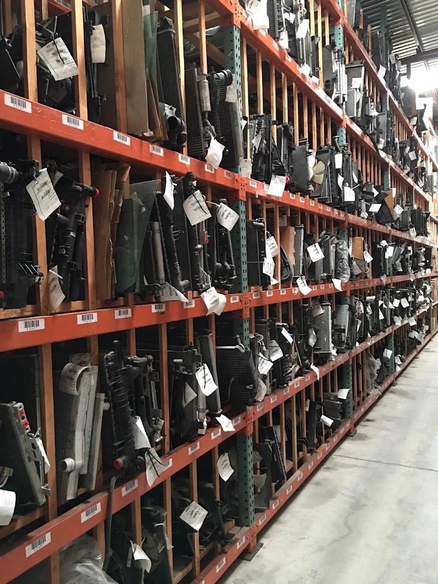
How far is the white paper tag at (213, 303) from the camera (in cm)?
213.7
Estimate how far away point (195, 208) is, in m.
1.921
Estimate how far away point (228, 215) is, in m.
2.295
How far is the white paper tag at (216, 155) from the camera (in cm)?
214.8
